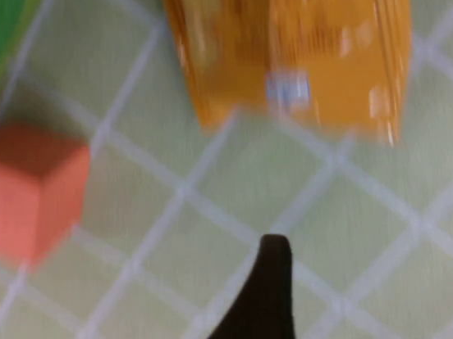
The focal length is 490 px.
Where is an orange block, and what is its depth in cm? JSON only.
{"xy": [38, 167], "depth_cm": 17.8}
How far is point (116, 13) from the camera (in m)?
0.182
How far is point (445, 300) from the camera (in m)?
0.193
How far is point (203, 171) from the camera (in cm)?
19.6
